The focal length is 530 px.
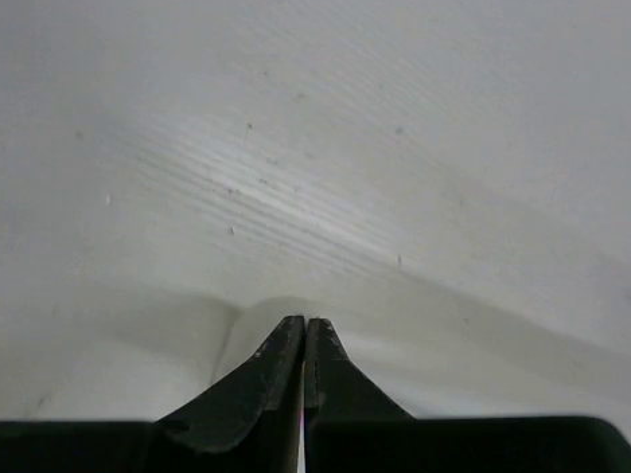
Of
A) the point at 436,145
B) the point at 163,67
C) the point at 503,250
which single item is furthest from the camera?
the point at 503,250

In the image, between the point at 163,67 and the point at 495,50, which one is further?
the point at 495,50

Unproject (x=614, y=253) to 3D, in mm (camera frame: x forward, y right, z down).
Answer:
(351, 203, 11)

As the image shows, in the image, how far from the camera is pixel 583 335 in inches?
13.32

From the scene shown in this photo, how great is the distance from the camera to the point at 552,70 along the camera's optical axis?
0.32 m

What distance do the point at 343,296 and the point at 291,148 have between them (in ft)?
0.24

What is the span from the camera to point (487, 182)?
11.57 inches

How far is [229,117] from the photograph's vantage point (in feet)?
0.73

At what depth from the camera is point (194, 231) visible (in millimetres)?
216

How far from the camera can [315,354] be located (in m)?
0.11

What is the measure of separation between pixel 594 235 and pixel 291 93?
0.23 meters

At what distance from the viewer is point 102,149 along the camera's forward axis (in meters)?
0.20

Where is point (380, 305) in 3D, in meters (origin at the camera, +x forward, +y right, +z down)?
(0.260, 0.032, 0.035)

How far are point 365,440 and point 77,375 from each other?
0.19 metres

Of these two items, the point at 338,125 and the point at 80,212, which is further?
the point at 338,125

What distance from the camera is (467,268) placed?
28.8cm

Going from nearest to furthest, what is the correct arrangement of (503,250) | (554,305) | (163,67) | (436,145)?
(163,67)
(436,145)
(503,250)
(554,305)

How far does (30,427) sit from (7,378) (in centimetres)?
18.0

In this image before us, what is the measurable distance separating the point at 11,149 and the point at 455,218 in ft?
0.68

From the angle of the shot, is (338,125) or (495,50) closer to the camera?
(338,125)

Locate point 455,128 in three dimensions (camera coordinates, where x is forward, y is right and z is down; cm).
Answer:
(28.2, 7.4, -5.7)

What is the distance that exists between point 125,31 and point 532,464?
0.21 meters

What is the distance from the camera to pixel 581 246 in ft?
1.10
